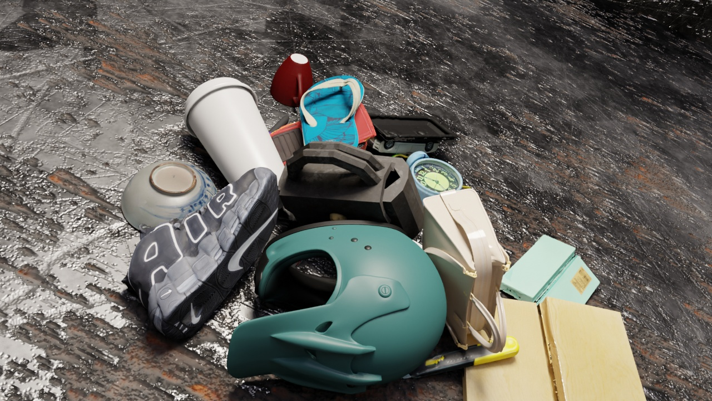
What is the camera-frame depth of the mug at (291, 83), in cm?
105.0
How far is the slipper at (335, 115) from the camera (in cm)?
87.7
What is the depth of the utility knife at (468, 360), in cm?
72.0
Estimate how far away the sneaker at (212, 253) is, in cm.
69.0
